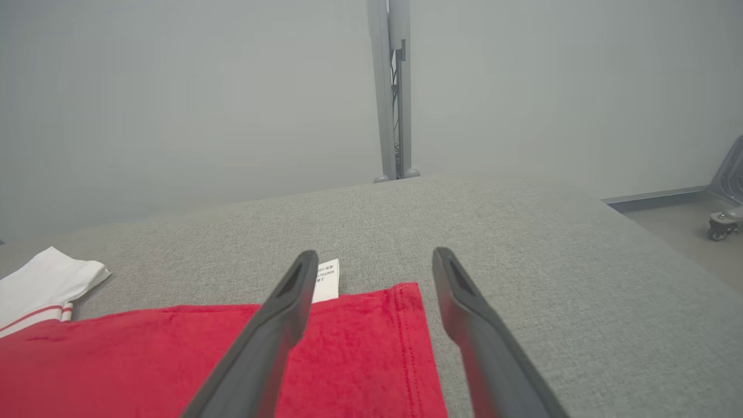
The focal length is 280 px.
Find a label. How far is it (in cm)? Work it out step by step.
Position in the image: (326, 283)
Edges: (325, 300), (327, 262)
Apparent span = sqrt((327 - 325)**2 + (300 - 262)**2) = 38 px
Physical span ~ 2.9 cm
Distance = focal length * physical span / apparent span = 280 * 2.9 / 38 = 21.4 cm
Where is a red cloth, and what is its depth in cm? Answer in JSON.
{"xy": [119, 364], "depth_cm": 17.1}
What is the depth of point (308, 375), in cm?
16.4
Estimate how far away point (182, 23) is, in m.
0.444
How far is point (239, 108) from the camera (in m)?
0.531
